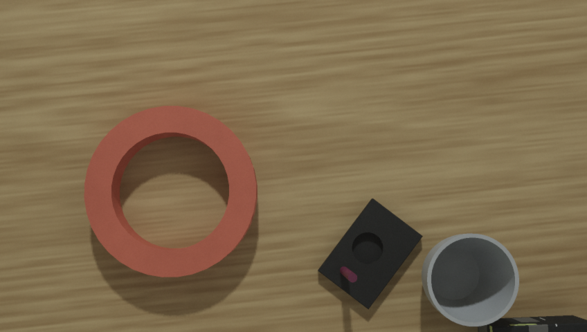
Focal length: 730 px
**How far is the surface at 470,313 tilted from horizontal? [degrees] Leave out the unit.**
82

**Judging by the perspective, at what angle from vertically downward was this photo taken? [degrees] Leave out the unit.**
4

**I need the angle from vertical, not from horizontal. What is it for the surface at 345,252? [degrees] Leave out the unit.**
90

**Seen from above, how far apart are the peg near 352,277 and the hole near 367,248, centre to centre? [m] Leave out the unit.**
0.02

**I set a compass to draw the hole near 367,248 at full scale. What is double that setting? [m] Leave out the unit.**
0.02

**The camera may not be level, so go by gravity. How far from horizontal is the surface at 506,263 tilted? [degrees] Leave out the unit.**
88

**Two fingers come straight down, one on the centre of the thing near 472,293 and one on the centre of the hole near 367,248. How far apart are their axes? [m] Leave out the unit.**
0.06

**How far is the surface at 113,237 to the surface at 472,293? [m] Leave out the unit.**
0.24

